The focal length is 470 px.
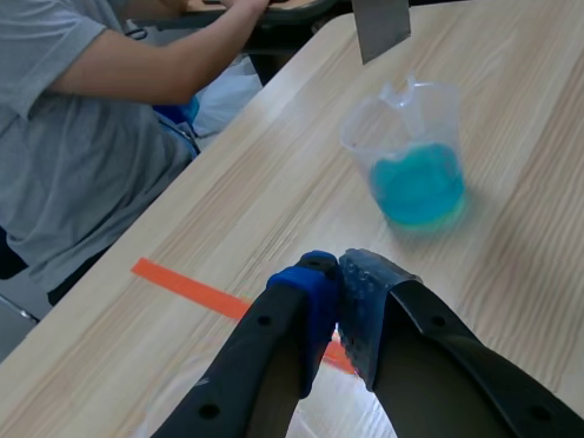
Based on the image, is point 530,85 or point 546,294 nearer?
point 546,294

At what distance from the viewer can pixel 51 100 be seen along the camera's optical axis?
71.5 cm

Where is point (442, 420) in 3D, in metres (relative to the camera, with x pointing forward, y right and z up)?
(0.079, 0.027, -0.036)

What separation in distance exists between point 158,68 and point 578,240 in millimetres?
621

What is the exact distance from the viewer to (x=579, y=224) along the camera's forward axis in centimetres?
33.4

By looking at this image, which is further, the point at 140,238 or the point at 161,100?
the point at 161,100

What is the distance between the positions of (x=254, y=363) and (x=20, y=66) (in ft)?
2.324

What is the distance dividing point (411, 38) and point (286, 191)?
0.300m

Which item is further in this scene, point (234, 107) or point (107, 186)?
point (234, 107)

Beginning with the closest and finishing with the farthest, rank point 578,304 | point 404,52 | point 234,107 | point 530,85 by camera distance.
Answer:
point 578,304
point 530,85
point 404,52
point 234,107

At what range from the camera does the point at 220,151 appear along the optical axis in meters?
0.611

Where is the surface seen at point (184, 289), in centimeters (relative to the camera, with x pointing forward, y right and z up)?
(44.9, -10.5, -6.9)

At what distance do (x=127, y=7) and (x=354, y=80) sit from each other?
2.090ft

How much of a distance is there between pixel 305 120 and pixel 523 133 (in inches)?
10.13

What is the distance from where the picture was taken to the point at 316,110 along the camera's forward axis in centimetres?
59.2

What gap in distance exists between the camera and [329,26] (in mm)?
761

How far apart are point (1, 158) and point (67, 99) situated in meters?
0.142

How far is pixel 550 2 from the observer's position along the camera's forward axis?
1.849 ft

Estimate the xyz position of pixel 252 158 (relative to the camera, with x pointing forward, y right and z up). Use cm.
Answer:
(56.9, -4.7, 7.3)

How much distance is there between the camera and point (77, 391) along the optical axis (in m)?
0.406

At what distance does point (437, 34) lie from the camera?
2.000 ft

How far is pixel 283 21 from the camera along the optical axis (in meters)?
0.919

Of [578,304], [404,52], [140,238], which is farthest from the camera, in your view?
[404,52]
